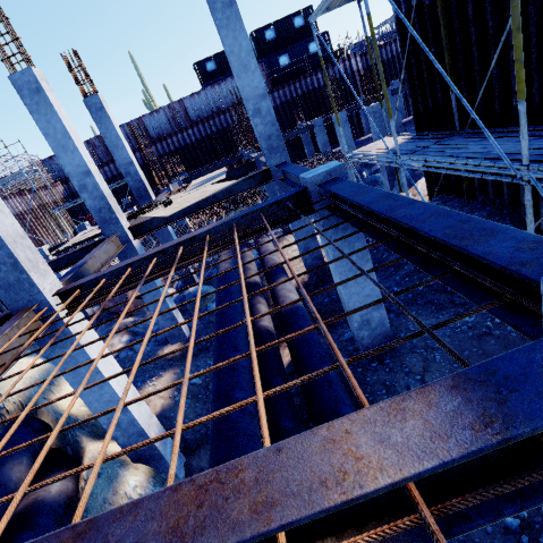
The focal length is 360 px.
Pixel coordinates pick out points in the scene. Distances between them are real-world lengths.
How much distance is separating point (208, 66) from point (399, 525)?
42803 mm

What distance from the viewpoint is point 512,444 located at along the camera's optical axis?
1261 millimetres

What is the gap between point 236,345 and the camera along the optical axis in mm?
6420

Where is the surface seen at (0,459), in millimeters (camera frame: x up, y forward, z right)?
(-3427, 6298, -4901)

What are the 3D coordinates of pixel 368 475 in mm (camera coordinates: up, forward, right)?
(-650, 1092, 309)

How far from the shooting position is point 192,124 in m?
32.4

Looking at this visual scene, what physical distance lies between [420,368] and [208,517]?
18.4ft

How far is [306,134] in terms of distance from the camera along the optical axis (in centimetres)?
2937

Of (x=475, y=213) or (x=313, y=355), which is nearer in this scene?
(x=313, y=355)

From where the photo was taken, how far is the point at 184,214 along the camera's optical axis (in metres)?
10.7

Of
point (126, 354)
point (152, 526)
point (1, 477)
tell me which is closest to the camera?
point (152, 526)

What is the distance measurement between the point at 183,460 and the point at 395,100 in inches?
977

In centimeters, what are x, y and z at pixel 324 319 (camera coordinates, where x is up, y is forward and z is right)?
(-134, 975, 145)

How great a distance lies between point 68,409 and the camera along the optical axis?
2.44 metres

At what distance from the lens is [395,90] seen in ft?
78.0

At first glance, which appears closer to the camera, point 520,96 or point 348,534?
point 348,534

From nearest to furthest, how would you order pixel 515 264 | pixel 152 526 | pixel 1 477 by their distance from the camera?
pixel 152 526 < pixel 515 264 < pixel 1 477

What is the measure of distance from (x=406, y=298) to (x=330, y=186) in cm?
431

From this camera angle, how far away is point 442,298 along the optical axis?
7808mm

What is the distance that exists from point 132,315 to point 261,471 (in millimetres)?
16850

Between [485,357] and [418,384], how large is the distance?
3.72 ft

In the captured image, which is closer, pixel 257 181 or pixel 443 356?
pixel 443 356

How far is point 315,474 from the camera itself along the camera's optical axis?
45.8 inches
